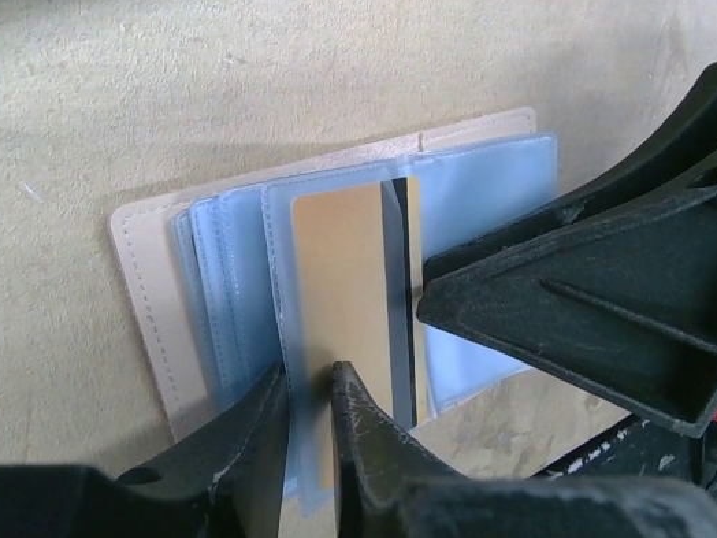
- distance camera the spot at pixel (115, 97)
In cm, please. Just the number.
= 12.7
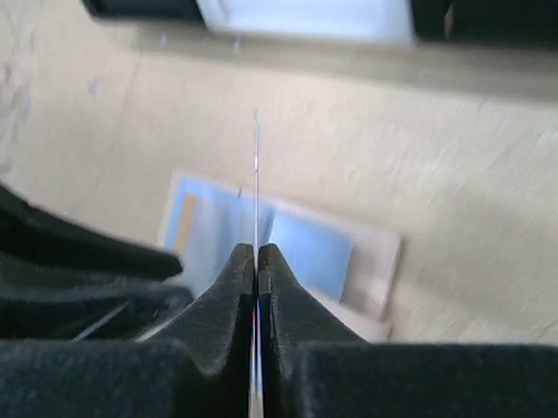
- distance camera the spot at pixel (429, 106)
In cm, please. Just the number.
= 23.0
